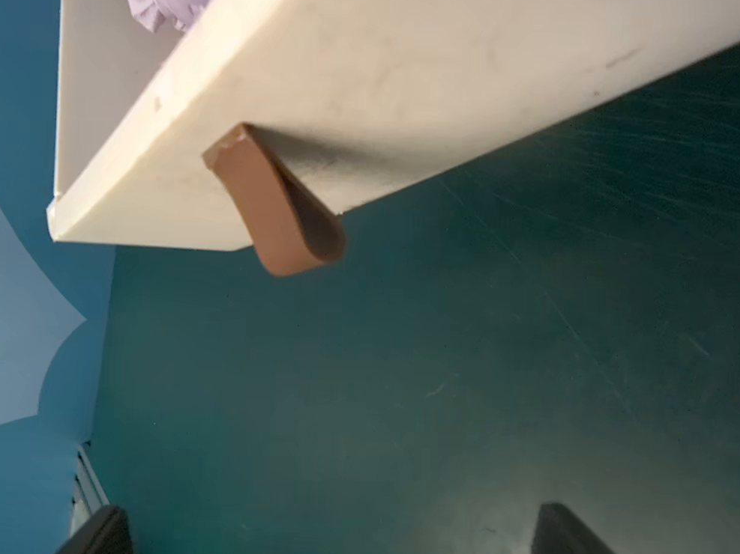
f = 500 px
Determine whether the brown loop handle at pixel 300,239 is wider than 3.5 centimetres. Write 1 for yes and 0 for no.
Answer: 0
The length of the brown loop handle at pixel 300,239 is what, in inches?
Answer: 1.4 inches
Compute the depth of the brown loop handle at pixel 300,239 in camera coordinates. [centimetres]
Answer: 10.7 centimetres
